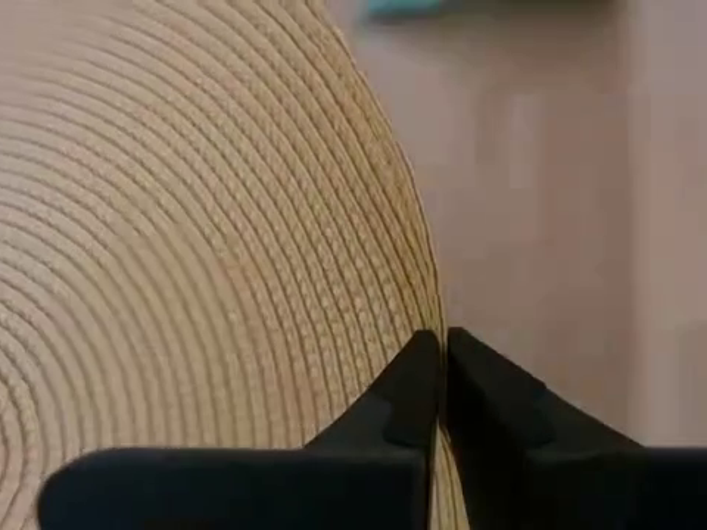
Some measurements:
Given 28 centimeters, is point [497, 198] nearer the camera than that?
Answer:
yes
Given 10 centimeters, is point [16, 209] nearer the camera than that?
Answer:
no
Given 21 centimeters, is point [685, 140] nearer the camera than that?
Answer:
yes
